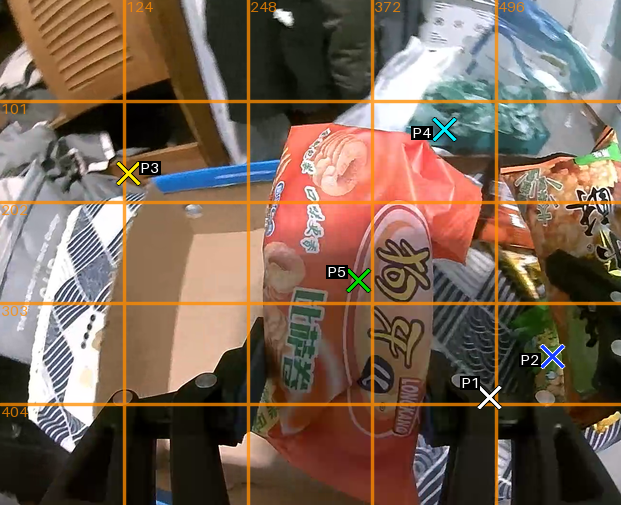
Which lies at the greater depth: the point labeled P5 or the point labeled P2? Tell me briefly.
The point labeled P2 is the more distant one.
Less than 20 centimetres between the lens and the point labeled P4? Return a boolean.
False
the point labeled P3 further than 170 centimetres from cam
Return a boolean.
False
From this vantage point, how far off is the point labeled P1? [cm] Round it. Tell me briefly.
The camera is 6 centimetres from the point labeled P1.
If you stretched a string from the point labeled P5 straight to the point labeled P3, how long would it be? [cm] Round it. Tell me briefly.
About 94 centimetres, straight-line.
